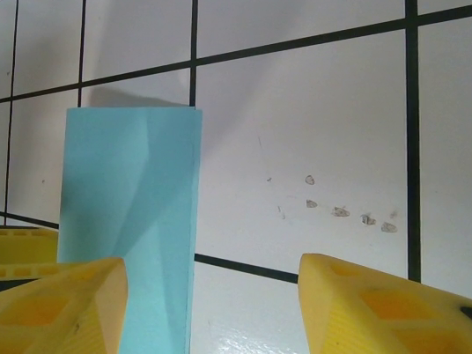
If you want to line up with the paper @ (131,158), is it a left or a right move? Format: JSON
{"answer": "left"}
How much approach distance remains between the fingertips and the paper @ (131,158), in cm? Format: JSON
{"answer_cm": 10.7}
